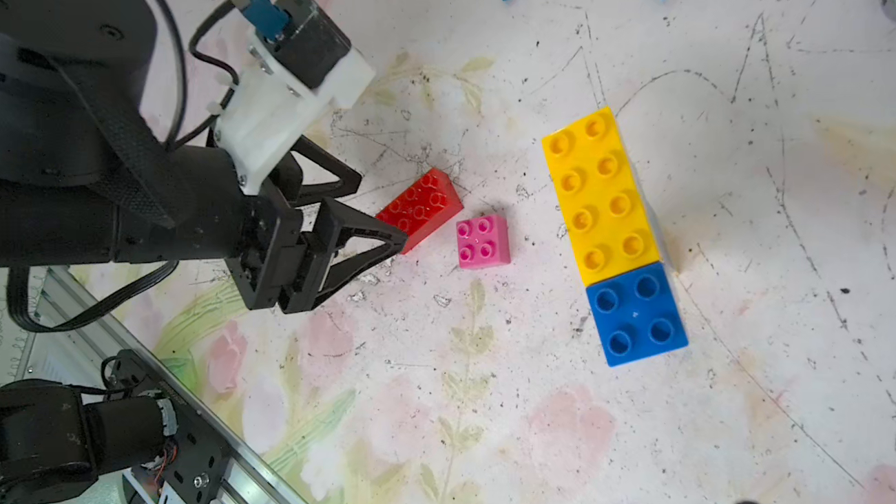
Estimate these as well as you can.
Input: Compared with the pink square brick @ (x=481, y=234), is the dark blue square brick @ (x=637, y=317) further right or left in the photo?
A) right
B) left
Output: A) right
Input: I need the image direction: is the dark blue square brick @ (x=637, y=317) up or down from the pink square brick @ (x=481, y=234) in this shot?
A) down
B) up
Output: A) down
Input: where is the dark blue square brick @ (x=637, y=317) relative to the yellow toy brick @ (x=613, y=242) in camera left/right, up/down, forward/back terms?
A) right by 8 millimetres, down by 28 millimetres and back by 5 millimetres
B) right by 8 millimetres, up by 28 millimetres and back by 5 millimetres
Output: A) right by 8 millimetres, down by 28 millimetres and back by 5 millimetres
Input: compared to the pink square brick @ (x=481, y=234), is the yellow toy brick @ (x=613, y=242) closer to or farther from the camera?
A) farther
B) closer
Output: B) closer
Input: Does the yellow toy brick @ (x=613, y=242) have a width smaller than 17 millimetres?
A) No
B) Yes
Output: A) No
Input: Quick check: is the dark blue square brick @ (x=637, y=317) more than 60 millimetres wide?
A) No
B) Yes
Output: A) No
